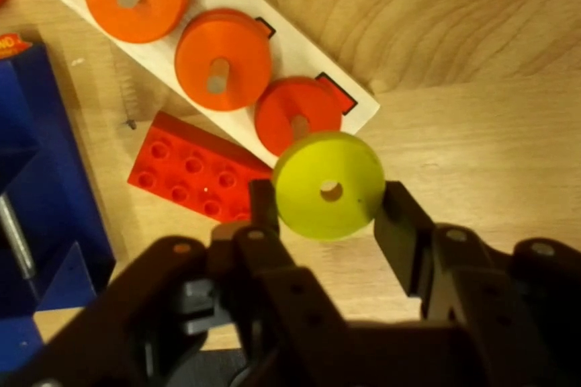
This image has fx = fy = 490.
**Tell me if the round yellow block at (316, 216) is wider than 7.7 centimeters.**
no

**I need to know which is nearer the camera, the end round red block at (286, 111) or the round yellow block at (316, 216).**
round yellow block

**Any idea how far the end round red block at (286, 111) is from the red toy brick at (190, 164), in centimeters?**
5.0

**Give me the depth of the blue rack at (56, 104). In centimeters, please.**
22.1

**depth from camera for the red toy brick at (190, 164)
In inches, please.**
8.7

